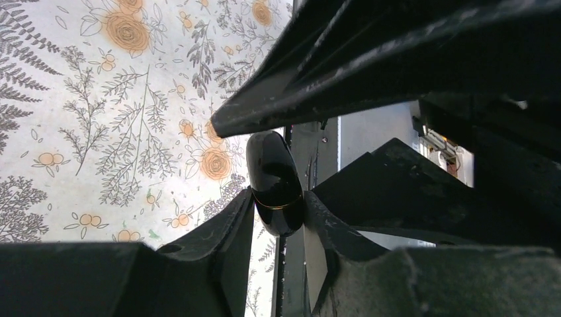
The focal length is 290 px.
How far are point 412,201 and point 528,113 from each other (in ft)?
0.185

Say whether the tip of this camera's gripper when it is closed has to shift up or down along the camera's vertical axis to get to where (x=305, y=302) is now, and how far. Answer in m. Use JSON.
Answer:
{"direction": "down", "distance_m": 0.190}

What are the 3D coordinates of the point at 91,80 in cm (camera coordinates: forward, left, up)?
(27.2, 18.4, 7.8)

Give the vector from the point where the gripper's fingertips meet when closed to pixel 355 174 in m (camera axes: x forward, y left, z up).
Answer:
(0.010, -0.043, 0.012)

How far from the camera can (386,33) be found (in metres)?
0.086

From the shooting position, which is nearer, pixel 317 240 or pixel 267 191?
pixel 317 240

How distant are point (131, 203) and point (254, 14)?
1.077 ft

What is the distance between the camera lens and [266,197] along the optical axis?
123 millimetres

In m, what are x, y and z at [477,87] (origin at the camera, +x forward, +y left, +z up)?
(0.064, -0.045, 0.017)

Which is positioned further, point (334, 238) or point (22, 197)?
point (22, 197)

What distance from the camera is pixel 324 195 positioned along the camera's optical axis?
15.9 cm

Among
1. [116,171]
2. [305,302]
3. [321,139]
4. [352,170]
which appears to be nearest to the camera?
[352,170]

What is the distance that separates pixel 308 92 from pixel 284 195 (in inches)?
2.05

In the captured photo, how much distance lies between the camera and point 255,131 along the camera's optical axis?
4.05 inches

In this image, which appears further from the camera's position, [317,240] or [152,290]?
[317,240]

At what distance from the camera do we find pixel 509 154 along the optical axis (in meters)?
0.102

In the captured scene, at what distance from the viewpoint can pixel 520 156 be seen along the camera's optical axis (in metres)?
0.098

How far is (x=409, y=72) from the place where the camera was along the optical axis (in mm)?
69

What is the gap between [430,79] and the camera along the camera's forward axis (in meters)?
0.068

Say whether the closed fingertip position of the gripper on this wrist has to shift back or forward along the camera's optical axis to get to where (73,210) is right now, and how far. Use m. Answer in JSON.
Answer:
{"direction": "forward", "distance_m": 0.098}

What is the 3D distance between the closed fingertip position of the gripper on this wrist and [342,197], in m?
0.035

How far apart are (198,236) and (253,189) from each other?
46 mm

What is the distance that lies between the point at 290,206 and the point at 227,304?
6.0 cm

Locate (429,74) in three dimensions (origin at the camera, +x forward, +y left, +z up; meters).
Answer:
(0.067, -0.035, 0.021)

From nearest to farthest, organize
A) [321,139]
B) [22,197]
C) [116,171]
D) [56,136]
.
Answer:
[22,197] → [56,136] → [116,171] → [321,139]

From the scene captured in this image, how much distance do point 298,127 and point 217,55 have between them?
0.164m

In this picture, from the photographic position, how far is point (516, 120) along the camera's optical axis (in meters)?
0.101
